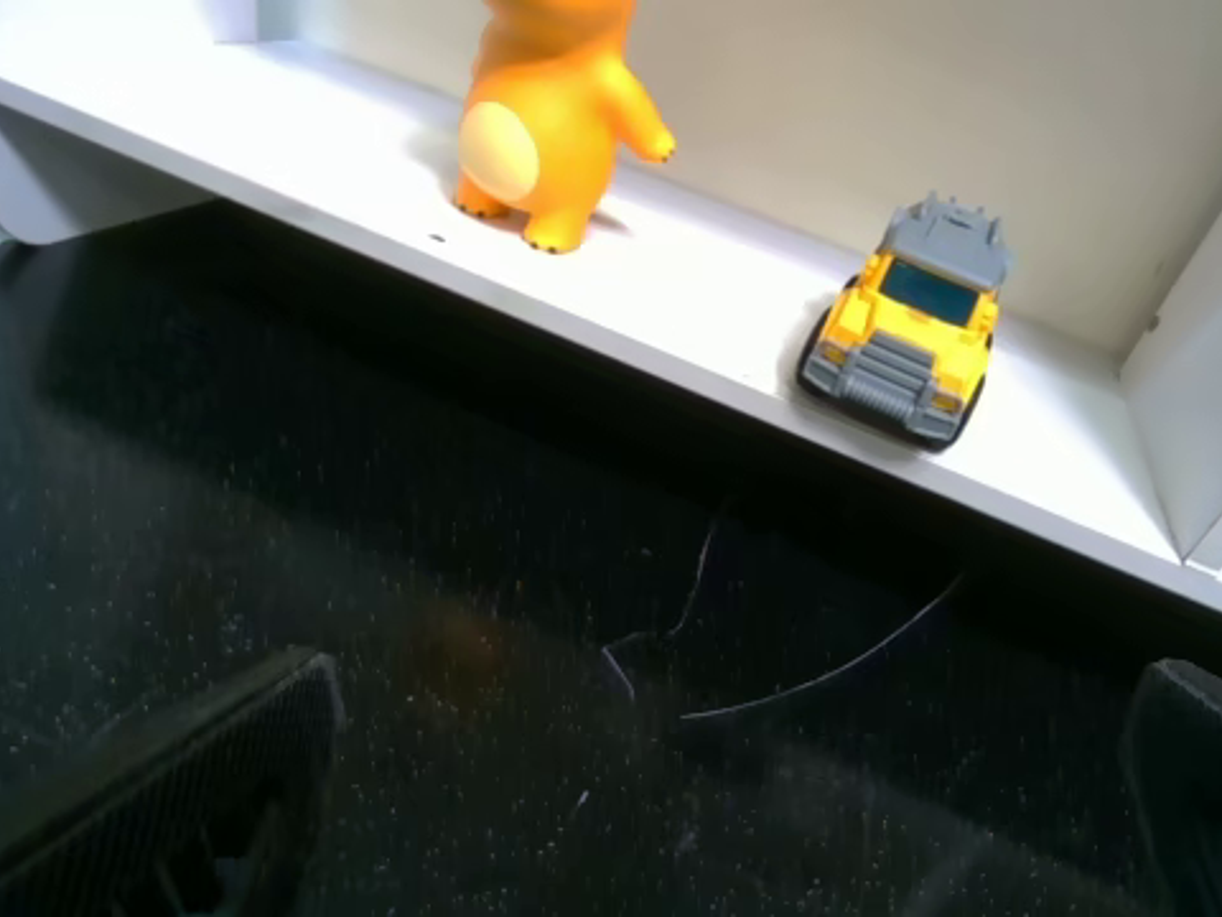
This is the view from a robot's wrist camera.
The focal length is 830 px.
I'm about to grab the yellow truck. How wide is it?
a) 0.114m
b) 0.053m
b) 0.053m
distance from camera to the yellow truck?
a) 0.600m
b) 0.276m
b) 0.276m
